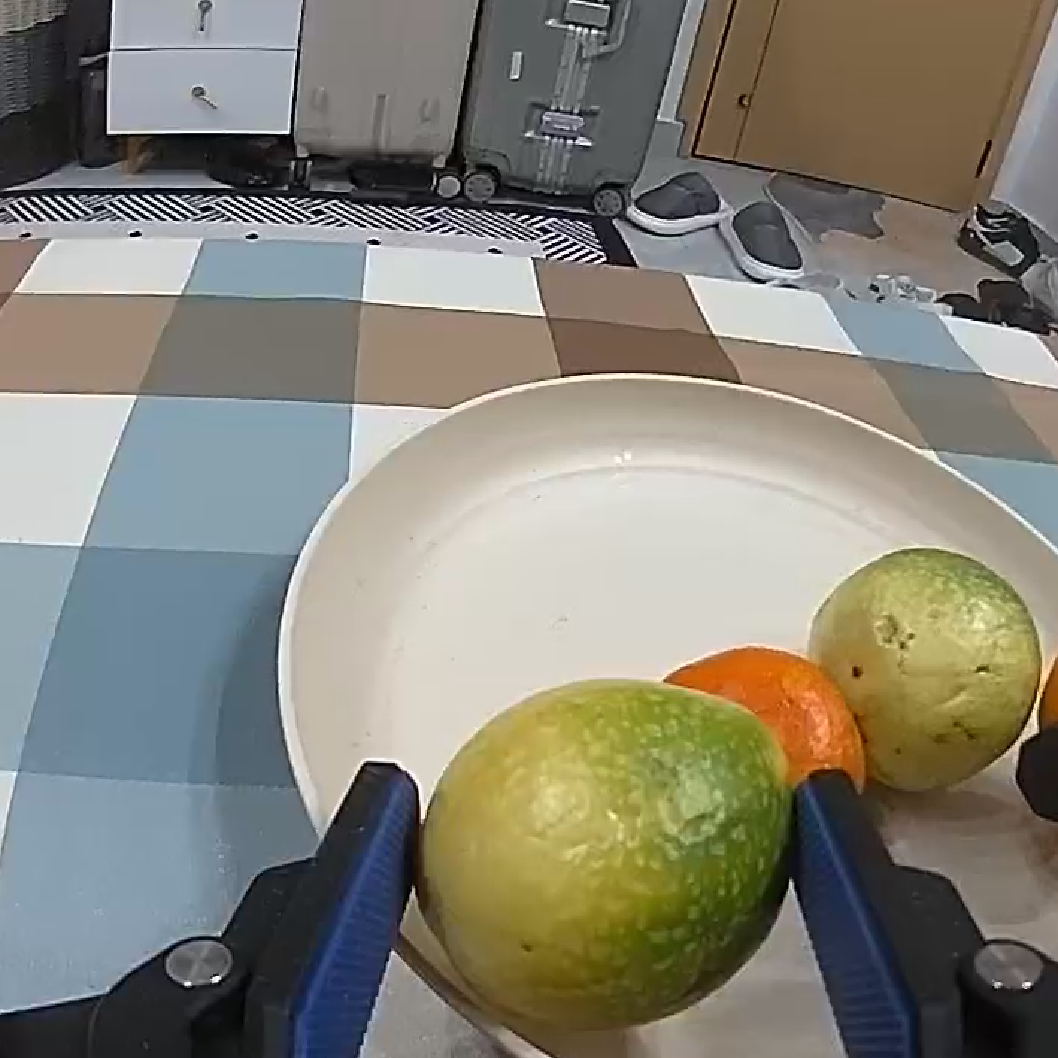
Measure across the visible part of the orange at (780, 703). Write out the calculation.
True span: about 3.3 cm
Edges: (717, 654), (863, 769)
Span in pixels = sqrt((863 - 717)^2 + (769 - 654)^2) = 186 px
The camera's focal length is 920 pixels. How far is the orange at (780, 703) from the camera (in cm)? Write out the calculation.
Depth = focal length * true span / span in pixels = 920 * 3.3 / 186 = 16.3 cm
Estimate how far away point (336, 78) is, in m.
1.381
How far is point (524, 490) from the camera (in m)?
0.224
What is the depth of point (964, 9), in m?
1.882
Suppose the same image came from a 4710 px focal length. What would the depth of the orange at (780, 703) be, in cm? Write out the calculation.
Depth = focal length * true span / span in pixels = 4710 * 3.3 / 186 = 83.6 cm
